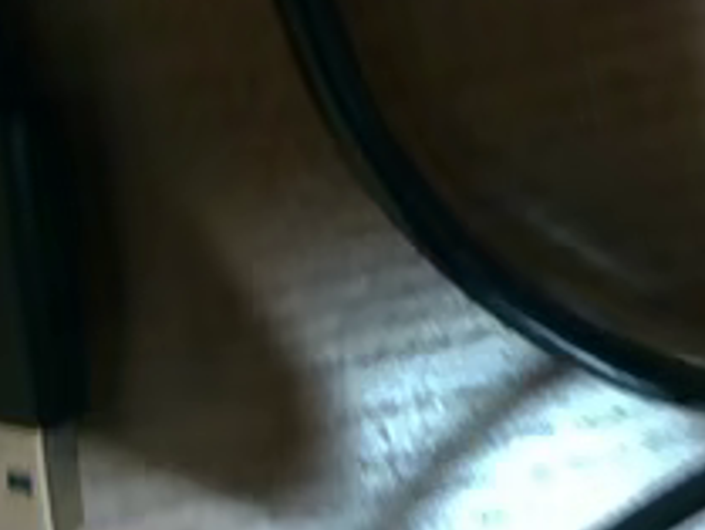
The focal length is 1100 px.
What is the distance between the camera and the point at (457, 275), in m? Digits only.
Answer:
0.099
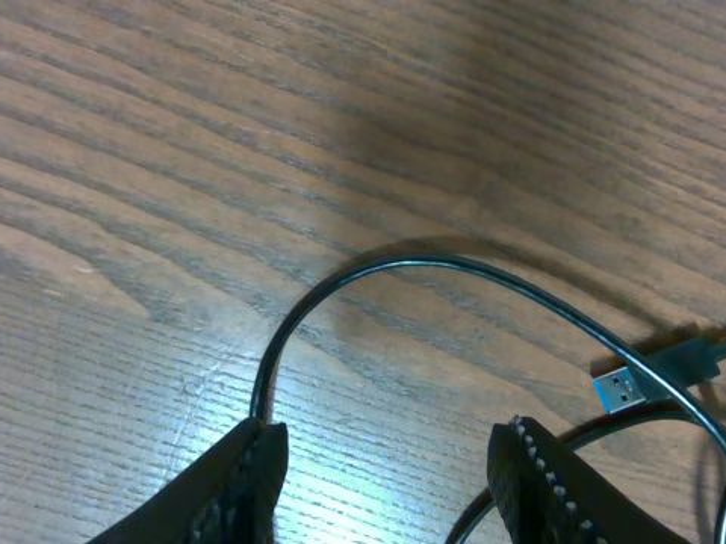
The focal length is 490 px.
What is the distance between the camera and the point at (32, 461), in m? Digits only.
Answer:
0.170
